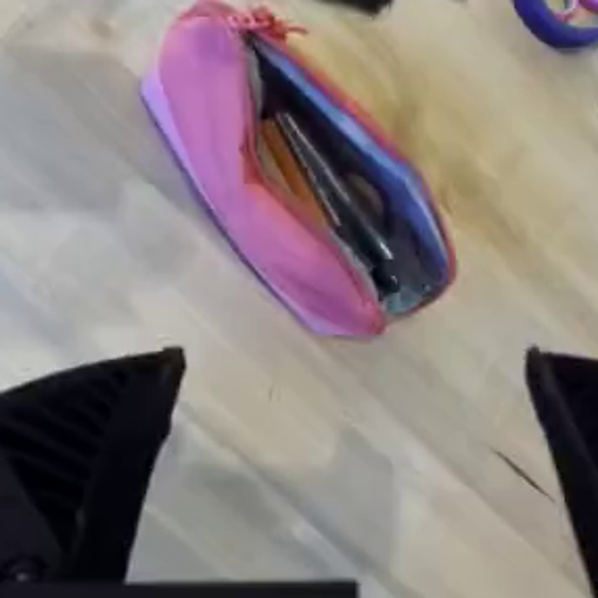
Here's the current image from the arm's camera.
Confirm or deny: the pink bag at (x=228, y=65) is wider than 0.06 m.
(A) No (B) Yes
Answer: (B) Yes
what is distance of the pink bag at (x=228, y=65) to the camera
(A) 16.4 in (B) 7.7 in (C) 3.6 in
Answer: (A) 16.4 in
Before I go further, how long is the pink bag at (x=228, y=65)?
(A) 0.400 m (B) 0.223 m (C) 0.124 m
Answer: (B) 0.223 m
